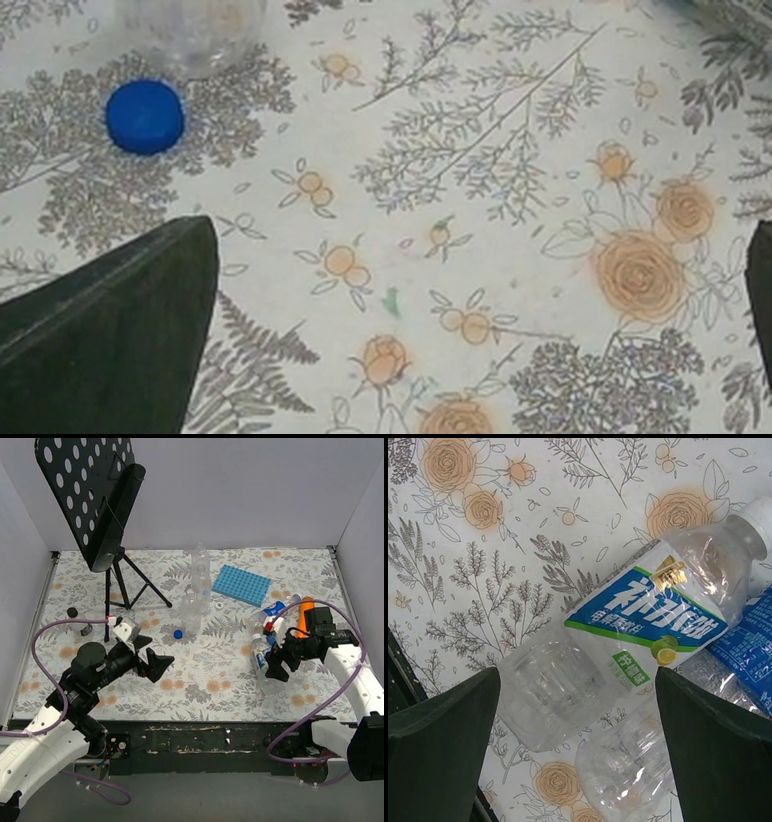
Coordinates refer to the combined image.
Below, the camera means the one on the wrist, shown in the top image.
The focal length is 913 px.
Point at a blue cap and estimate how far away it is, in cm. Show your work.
Location: (144, 114)
Endpoints: (105, 117), (186, 117)
Apparent span = 186 - 105 = 81 px
True span ≈ 3.1 cm
Distance = focal length · true span / apparent span = 913 · 3.1 / 81 = 34.9 cm
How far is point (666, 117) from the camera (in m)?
0.439
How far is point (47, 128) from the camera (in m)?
0.368
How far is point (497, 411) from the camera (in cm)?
35.1
